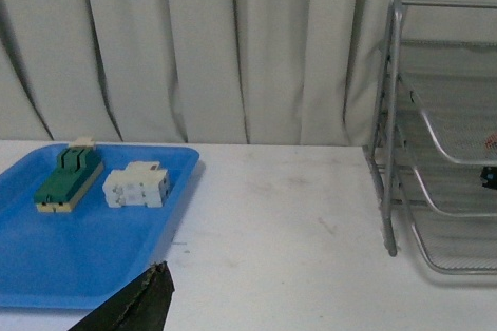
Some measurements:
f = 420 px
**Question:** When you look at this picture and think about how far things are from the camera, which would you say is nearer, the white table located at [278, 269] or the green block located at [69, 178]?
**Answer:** white table

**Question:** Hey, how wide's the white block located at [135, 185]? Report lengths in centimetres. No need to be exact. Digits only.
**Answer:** 8

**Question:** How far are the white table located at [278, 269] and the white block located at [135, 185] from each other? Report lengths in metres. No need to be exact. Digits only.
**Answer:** 0.23

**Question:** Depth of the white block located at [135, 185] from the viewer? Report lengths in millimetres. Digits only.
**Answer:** 556

